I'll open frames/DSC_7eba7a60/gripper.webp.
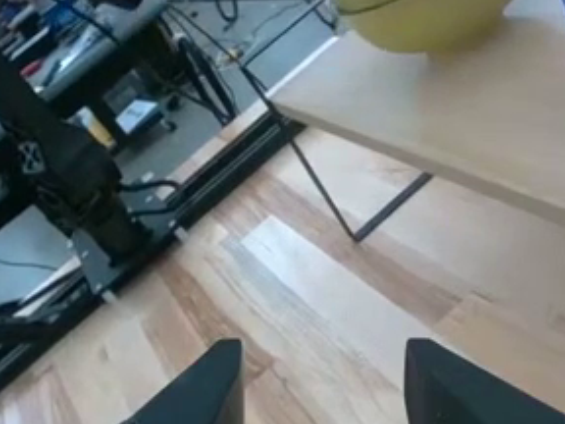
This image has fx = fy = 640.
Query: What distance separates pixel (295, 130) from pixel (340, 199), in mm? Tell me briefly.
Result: ~189 millimetres
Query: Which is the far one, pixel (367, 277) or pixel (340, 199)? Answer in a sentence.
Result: Pixel (340, 199) is the farther one.
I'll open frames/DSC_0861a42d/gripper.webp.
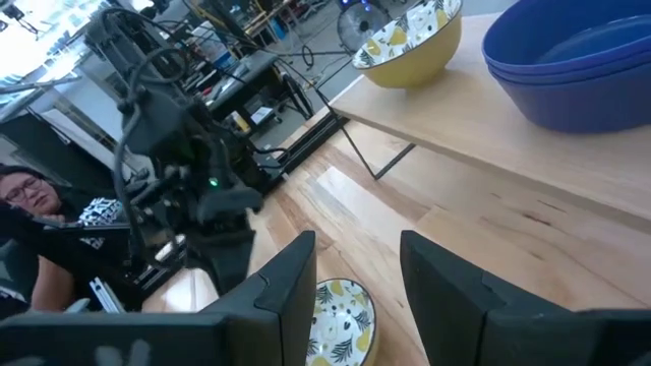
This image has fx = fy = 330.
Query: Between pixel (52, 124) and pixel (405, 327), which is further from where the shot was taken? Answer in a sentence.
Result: I'd go with pixel (52, 124).
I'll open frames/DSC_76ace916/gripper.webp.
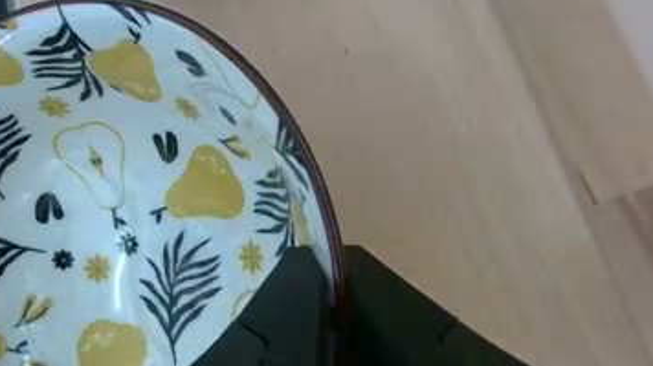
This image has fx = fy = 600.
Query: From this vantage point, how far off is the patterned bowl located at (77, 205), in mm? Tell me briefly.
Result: 145 millimetres from the camera.
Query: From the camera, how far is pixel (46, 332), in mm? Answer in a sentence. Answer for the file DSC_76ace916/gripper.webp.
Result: It's 143 millimetres away.
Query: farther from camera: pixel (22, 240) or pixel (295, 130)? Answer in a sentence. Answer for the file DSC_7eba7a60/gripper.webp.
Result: Pixel (22, 240) is the farther one.
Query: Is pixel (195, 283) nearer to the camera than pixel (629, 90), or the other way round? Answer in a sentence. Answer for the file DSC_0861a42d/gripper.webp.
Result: That's pixel (629, 90).
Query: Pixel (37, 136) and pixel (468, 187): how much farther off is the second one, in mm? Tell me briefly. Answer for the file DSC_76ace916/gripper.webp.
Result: By about 24 millimetres.
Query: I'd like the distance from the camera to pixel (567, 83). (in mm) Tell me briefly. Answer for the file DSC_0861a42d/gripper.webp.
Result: Close to 165 millimetres.
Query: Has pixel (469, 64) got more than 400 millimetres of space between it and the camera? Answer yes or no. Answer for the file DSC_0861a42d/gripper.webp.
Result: No
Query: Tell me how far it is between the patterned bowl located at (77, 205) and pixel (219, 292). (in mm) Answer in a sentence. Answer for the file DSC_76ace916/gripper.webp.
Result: That's roughly 44 millimetres.
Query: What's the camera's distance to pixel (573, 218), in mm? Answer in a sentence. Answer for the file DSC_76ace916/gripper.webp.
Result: It's 146 millimetres away.
